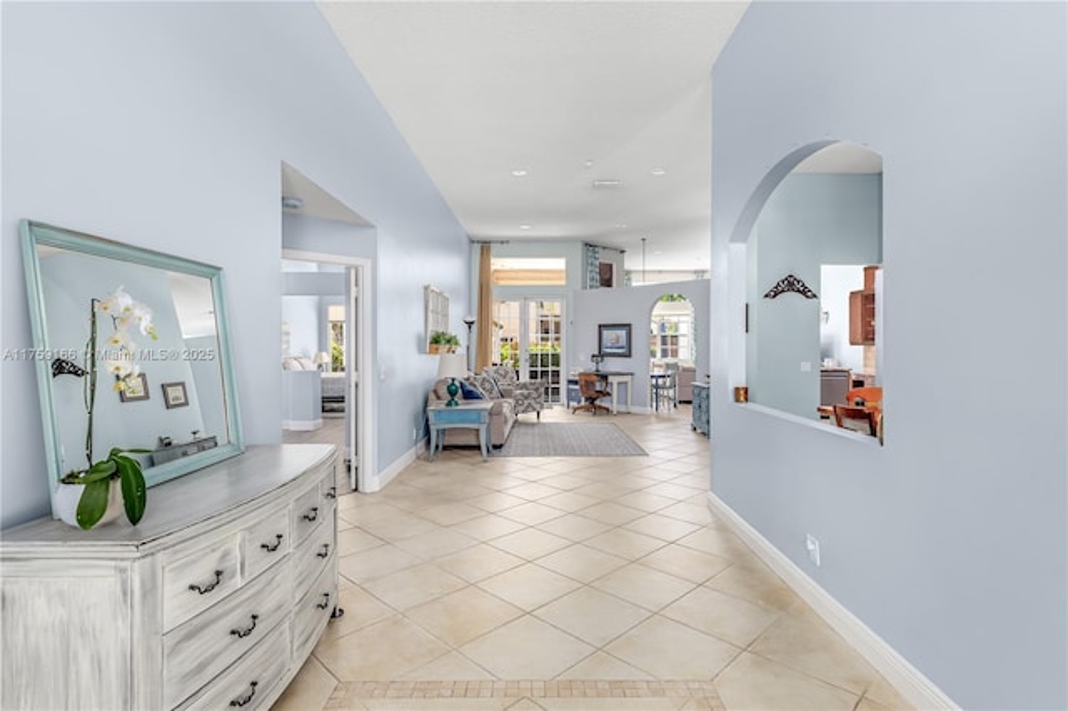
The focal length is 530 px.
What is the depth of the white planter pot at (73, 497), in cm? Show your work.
Edge pixels: (52, 507), (123, 502)
Real size ≈ 18.6 cm
Size in the image = √((123 - 52)² + (507 - 502)²) = 71 px
Distance from the camera = focal length × real size / size in the image = 530 × 18.6 / 71 = 138.8 cm
